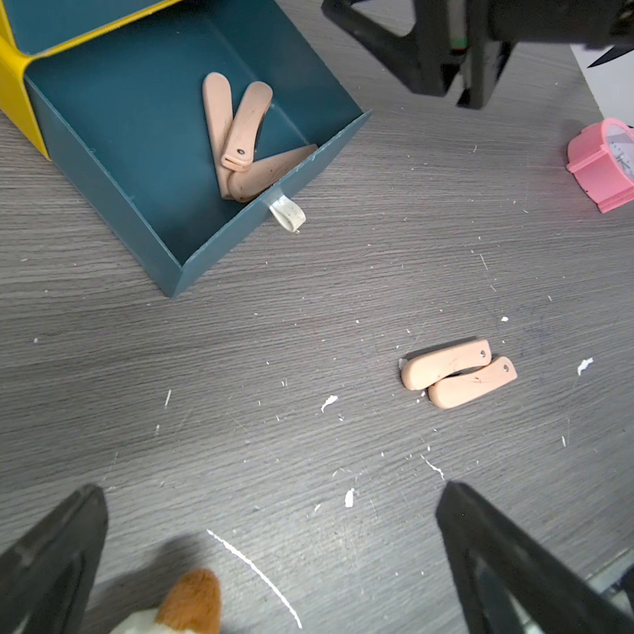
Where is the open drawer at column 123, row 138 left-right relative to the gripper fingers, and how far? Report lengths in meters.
left 0.102 meters
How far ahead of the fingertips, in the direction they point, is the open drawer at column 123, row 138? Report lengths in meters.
0.216 meters
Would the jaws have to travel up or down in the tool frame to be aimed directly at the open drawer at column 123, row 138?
up
